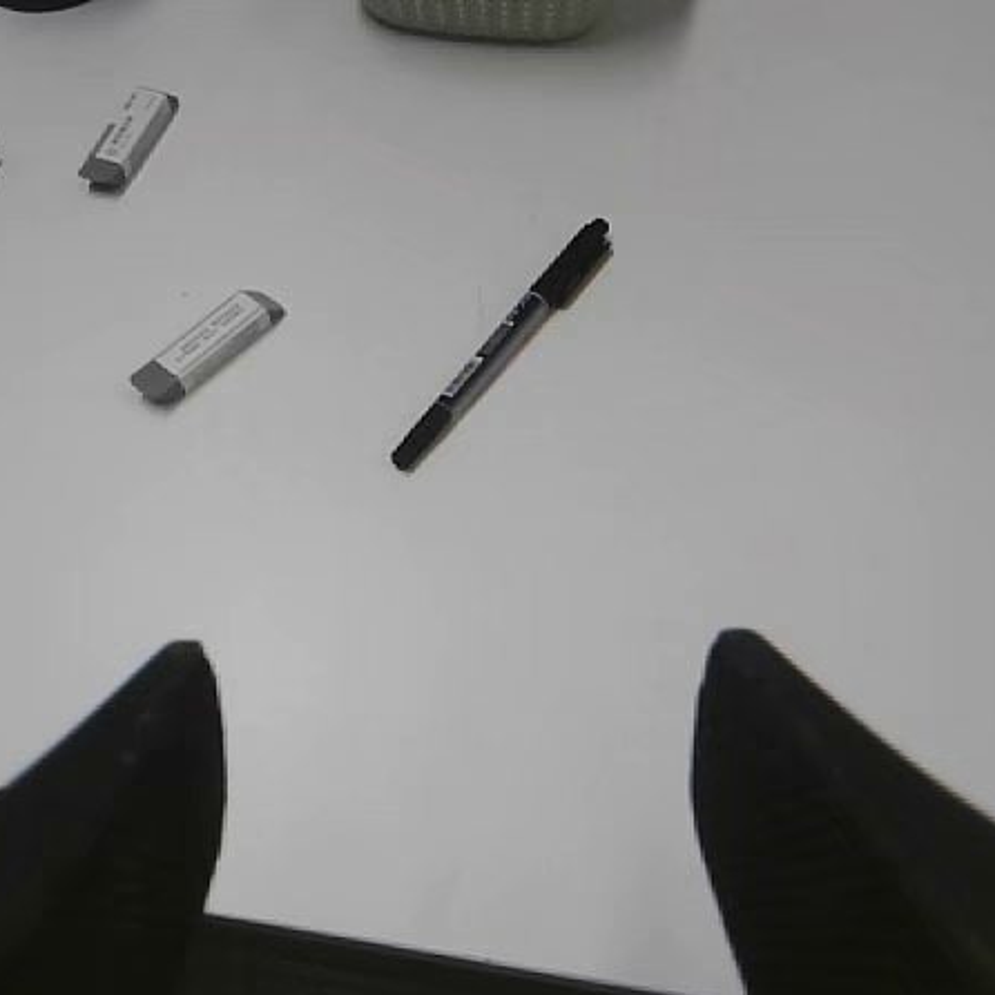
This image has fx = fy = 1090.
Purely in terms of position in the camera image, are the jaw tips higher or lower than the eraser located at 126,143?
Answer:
lower
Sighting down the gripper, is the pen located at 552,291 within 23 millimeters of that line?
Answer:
no
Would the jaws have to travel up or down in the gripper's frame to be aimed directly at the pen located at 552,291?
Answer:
down
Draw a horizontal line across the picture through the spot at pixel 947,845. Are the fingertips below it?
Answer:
no
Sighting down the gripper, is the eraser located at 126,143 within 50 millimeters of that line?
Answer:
no
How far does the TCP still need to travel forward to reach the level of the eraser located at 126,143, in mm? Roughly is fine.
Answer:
about 387 millimeters
